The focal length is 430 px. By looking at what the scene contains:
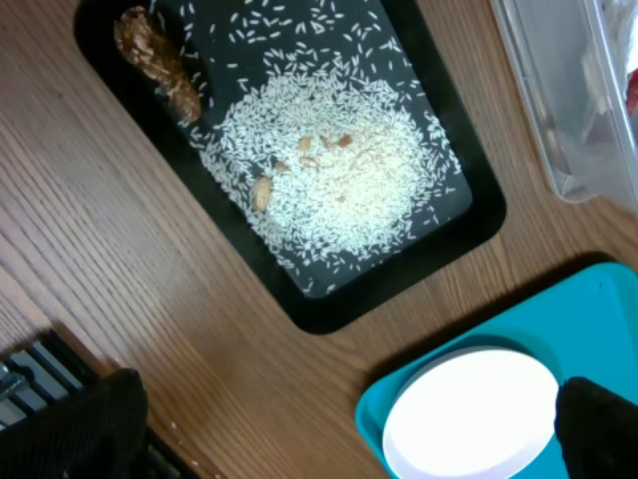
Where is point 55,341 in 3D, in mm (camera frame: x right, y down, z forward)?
(-209, 81, 359)

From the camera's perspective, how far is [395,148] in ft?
1.071

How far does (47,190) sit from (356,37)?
24.2 centimetres

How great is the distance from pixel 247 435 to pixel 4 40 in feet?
1.198

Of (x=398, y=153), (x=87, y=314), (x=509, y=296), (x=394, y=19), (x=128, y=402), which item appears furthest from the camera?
(x=509, y=296)

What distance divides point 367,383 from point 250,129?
0.259 m

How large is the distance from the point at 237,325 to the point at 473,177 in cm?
23.2

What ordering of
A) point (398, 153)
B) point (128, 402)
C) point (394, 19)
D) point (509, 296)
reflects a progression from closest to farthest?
point (128, 402), point (394, 19), point (398, 153), point (509, 296)

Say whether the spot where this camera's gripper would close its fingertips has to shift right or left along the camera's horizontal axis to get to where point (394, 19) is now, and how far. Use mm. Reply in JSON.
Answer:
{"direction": "right", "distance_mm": 44}

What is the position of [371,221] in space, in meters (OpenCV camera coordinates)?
(0.043, -0.014, 0.348)

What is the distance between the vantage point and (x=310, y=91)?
0.306 m

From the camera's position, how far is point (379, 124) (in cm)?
31.9

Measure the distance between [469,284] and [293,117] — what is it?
8.39 inches

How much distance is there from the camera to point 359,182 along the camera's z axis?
0.334m

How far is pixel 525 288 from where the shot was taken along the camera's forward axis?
390 mm

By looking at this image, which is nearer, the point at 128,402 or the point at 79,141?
the point at 128,402

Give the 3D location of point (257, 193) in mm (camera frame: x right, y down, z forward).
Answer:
(-46, -35, 331)

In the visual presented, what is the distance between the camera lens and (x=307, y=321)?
0.362m

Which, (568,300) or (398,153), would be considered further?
(568,300)

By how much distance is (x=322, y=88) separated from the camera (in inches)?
12.04

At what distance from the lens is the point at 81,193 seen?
12.68 inches

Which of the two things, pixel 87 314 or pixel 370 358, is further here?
pixel 370 358

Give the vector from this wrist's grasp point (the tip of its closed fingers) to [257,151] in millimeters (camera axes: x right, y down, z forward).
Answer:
(-51, -98, 224)

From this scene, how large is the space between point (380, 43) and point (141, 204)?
0.681 ft

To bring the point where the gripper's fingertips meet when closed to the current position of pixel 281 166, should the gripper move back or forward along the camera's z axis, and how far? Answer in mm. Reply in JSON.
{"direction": "forward", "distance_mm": 229}

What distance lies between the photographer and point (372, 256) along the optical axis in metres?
0.360

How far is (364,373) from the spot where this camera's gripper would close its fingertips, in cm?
33.0
